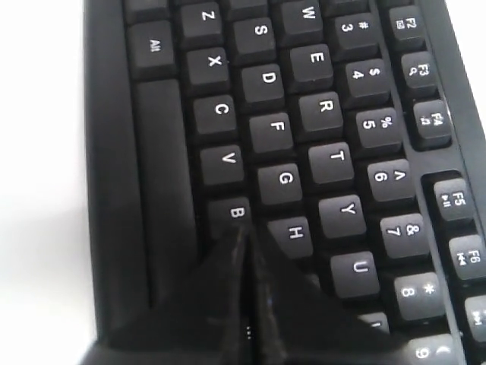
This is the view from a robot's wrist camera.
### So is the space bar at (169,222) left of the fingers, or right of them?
left

